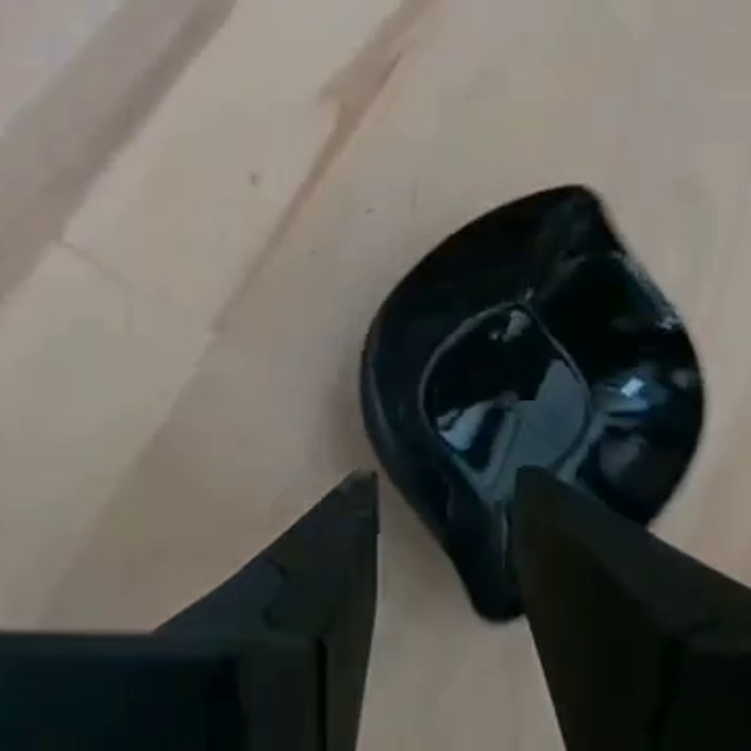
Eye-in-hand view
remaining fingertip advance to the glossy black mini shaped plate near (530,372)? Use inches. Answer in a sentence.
Along where the gripper points, the separation between its tips and the glossy black mini shaped plate near (530,372) is 1.8 inches.

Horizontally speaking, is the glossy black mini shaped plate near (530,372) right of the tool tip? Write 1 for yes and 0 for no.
1

